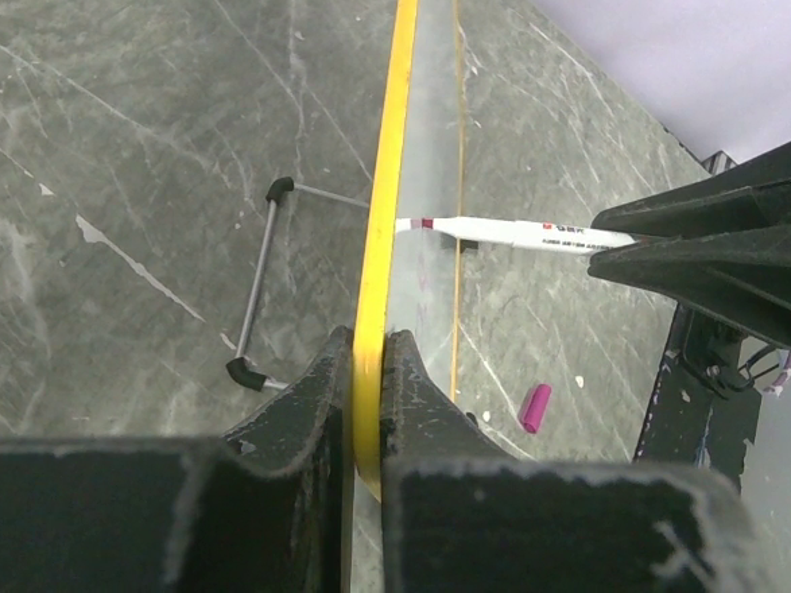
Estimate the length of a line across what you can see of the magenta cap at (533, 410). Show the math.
Real size ≈ 4.0 cm
Opposite edges: (526, 430), (543, 384)
Apparent size = √((543 - 526)² + (430 - 384)²) = 49 px
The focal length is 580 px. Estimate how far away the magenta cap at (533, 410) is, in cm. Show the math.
Distance = focal length × real size / apparent size = 580 × 4.0 / 49 = 47.3 cm
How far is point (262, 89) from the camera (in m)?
0.464
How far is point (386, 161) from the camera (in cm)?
14.8
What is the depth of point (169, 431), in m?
0.326
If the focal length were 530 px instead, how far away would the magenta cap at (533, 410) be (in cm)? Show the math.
Distance = focal length × real size / apparent size = 530 × 4.0 / 49 = 43.3 cm
